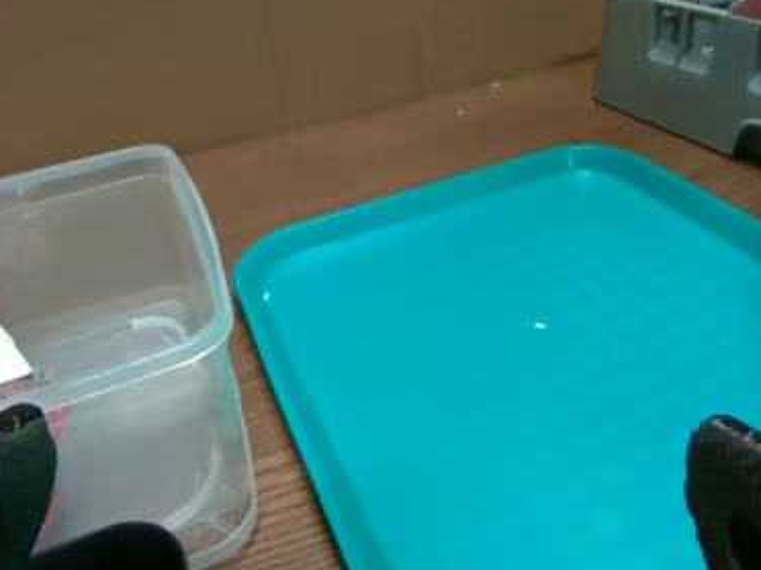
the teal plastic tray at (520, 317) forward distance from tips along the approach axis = 9 inches
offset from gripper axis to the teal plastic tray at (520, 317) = Right by 3 inches, down by 6 inches
